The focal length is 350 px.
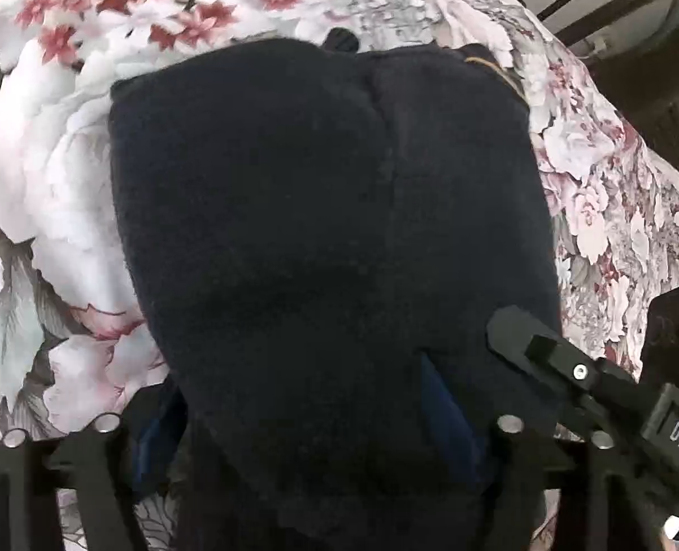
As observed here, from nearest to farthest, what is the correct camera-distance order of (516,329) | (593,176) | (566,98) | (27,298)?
(27,298) → (516,329) → (566,98) → (593,176)

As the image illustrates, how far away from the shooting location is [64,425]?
0.075 metres

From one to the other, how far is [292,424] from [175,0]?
0.162 meters

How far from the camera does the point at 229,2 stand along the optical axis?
0.361ft

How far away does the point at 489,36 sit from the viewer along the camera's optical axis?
0.180m

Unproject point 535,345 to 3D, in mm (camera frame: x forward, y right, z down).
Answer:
(110, 71, 25)

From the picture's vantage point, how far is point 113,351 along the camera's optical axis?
0.088 m

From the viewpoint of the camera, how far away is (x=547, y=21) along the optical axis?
1.480 feet

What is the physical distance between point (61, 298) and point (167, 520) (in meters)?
0.082

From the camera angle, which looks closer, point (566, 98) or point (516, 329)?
point (516, 329)

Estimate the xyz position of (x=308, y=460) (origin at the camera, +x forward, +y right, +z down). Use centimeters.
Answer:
(8.9, -0.8, 5.3)

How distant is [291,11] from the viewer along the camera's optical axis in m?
0.126

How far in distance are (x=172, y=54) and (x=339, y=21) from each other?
0.279 feet

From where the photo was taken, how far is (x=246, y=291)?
0.291ft

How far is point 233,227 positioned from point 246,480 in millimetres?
72

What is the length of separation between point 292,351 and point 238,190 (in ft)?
0.151

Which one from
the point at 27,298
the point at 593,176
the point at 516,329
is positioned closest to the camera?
the point at 27,298

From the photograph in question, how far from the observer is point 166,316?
0.275ft

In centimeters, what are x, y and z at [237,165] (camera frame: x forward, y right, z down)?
(8.8, -2.7, -3.0)

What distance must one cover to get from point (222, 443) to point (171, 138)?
0.281ft

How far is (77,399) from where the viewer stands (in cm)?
8.0

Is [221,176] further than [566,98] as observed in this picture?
No

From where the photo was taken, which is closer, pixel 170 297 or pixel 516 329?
pixel 170 297
